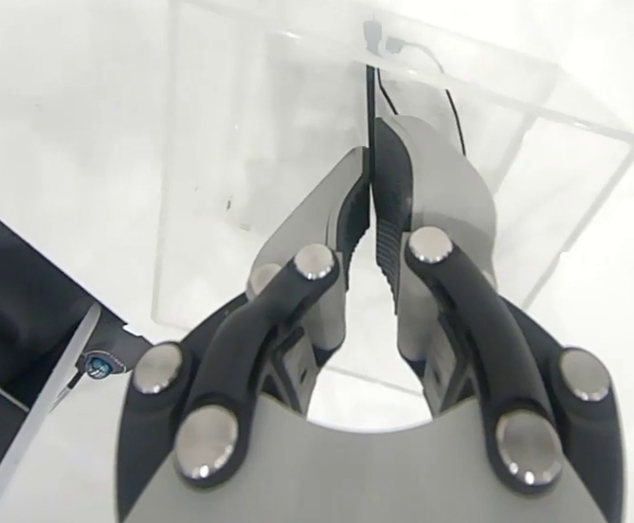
the spot at (414, 344) ↔ the spot at (61, 500) distance (cm)	262
more remote of the spot at (396, 372) and the spot at (583, 242)	spot at (396, 372)
far object the spot at (124, 266) vs the spot at (414, 344)	spot at (124, 266)
the spot at (2, 478) z-depth (cm)	48
the spot at (61, 500) depth (from camera) (cm)	230
range to the spot at (627, 374) (cm)	17
Euclidean the spot at (124, 266)–the spot at (627, 374) (cm)	21
